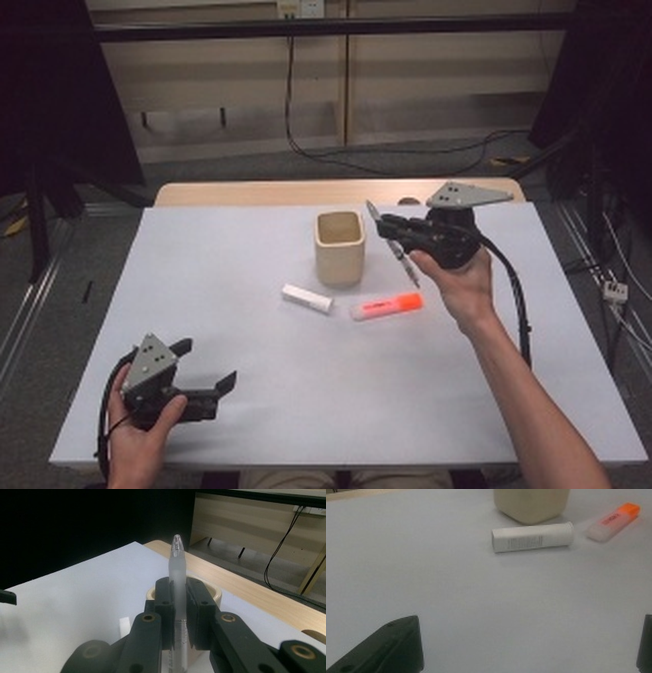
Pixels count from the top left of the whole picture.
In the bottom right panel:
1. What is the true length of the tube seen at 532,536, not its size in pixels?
I'd say 0.089 metres.
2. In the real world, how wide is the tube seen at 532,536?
Around 0.023 metres, I'd say.
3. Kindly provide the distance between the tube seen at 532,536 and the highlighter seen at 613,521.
Roughly 0.119 metres.
